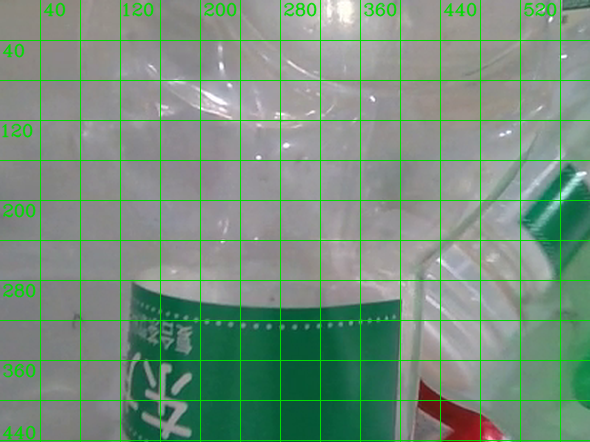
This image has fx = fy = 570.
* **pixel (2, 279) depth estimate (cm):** 11.6
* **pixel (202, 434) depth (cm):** 7.6
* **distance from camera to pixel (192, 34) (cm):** 6.3
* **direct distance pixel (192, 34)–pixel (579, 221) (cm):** 9.4
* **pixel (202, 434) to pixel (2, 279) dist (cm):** 6.3
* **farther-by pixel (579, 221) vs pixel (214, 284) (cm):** 4.5
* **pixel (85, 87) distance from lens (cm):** 11.0
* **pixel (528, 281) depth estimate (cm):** 11.6
